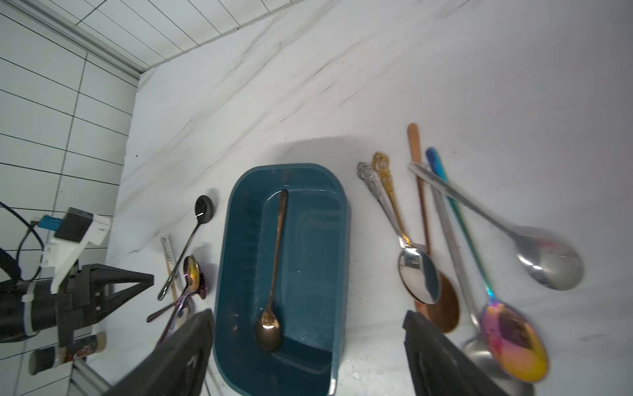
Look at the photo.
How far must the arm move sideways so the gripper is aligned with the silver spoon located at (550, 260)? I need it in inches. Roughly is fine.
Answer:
8 in right
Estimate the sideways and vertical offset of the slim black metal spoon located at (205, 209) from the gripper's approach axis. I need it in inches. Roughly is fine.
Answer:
7 in left; 4 in down
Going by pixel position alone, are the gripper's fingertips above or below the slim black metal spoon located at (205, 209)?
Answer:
Below
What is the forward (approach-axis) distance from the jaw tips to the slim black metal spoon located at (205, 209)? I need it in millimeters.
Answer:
About 284 mm
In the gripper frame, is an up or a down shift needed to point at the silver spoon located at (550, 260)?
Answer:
Down
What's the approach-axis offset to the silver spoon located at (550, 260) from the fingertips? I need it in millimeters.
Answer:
About 91 mm
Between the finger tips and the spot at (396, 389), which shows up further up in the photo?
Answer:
The finger tips
